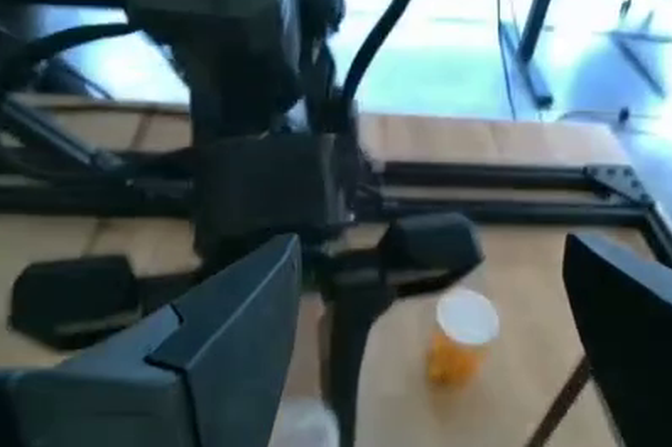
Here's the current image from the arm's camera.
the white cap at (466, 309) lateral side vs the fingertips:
Right.
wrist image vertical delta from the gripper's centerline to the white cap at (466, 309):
18.2 cm down.
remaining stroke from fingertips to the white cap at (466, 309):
23.6 cm.
